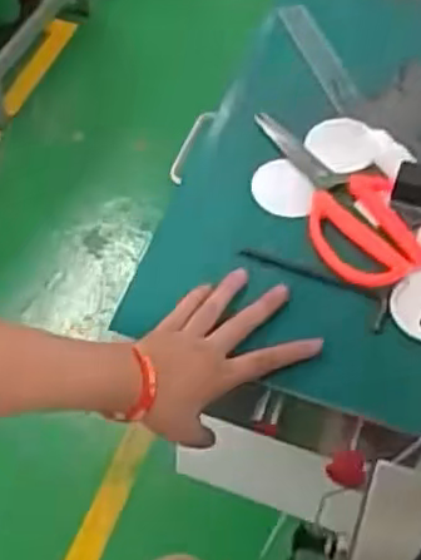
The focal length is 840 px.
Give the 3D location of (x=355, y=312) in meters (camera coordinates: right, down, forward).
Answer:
(0.117, 0.027, 0.692)

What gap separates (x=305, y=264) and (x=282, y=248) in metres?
0.02

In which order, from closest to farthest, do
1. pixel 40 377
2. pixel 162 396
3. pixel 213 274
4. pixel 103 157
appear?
pixel 40 377, pixel 162 396, pixel 213 274, pixel 103 157

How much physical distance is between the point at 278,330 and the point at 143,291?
0.382 ft

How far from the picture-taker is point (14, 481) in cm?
132.4

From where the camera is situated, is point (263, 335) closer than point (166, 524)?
Yes

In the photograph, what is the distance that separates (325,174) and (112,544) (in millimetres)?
854

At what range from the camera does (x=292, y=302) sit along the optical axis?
2.281 feet

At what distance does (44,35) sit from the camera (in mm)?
1865

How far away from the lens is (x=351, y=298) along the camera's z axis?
698mm

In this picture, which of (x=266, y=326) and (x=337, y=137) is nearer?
(x=266, y=326)

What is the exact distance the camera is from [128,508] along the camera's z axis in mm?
1378

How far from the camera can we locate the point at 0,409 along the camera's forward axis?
0.50m

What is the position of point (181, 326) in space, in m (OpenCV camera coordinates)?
(-0.024, 0.037, 0.664)

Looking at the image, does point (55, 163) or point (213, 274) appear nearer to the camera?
point (213, 274)

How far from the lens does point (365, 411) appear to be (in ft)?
2.10

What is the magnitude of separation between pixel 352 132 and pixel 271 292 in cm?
19.4

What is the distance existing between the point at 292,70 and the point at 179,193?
0.548 ft

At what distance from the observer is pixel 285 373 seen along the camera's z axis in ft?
2.12

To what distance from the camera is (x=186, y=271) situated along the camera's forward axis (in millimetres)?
710

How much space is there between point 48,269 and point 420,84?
106.9 cm

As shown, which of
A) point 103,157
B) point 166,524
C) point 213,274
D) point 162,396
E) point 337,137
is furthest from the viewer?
point 103,157

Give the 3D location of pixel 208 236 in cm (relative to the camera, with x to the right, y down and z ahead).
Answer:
(-0.2, -3.8, 73.4)
